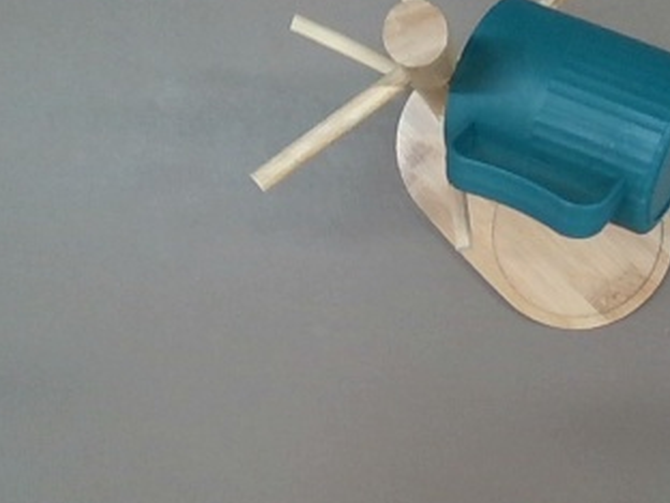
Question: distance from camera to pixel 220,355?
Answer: ~0.637 meters

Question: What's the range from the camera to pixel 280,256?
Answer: ~0.625 meters

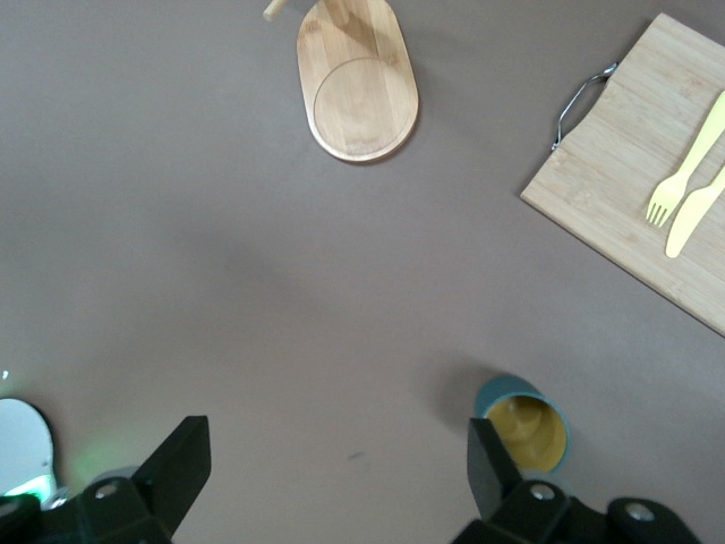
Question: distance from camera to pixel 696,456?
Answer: ~0.460 meters

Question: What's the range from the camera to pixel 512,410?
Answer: ~0.487 meters

